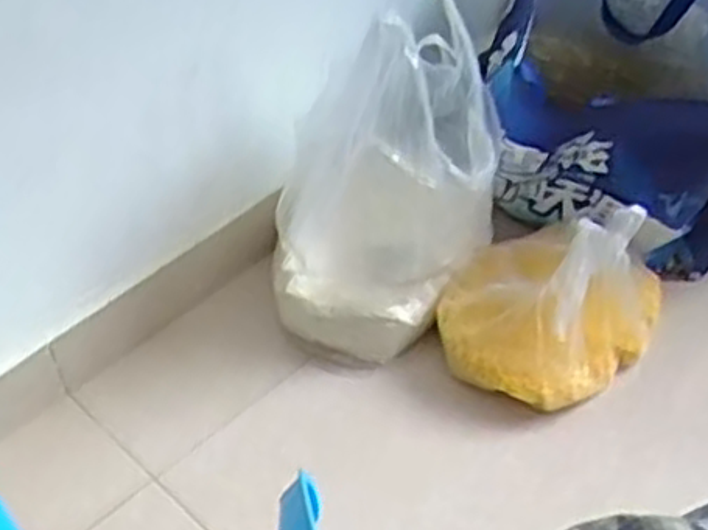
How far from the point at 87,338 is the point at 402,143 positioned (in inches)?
16.93

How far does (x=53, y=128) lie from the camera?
1145mm

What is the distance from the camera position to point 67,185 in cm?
118.2

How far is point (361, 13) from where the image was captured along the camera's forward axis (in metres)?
1.086

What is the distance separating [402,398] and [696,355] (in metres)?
0.392

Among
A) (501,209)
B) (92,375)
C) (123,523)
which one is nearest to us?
(123,523)

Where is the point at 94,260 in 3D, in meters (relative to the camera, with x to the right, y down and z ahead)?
(-0.316, -0.006, 1.221)

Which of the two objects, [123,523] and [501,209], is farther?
[501,209]

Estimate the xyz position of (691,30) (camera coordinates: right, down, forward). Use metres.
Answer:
(0.430, -0.298, 1.373)

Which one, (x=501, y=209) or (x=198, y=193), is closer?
(x=198, y=193)

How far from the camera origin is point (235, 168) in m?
1.229

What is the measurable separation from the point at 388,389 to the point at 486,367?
0.115 m

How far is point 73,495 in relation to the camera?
119.2cm

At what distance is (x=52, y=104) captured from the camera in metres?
1.135

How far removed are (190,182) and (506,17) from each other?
0.486m

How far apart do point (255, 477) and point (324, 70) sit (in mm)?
457

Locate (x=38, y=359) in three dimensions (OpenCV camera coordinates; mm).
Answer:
(-367, 110, 1155)

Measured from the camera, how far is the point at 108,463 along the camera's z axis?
1.177 m

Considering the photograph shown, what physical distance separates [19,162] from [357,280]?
40.8 centimetres

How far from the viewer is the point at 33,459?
47.08 inches

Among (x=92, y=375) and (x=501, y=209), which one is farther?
(x=501, y=209)

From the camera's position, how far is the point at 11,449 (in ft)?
3.924

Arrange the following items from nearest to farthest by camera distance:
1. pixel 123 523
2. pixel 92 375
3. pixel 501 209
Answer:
pixel 123 523 < pixel 92 375 < pixel 501 209
